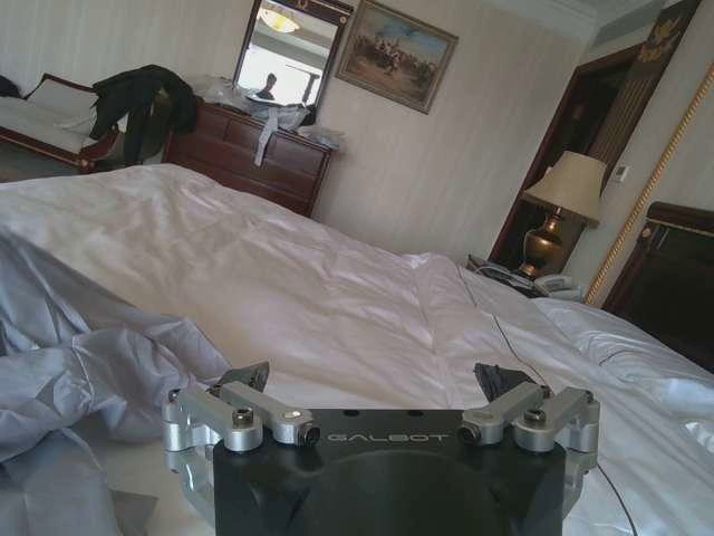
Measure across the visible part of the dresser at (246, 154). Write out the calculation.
True size ≈ 100.0 cm
Edges: (191, 132), (319, 184)
Size in the image = sqrt((319 - 191)^2 + (184 - 132)^2) = 138 px
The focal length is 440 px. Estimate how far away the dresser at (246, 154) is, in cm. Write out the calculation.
Depth = focal length * true size / size in the image = 440 * 100.0 / 138 = 318.8 cm
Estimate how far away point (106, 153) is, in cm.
293.2
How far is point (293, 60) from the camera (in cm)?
341.2
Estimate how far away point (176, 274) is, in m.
0.85
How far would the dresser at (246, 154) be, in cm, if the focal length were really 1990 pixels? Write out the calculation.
Depth = focal length * true size / size in the image = 1990 * 100.0 / 138 = 1442.0 cm
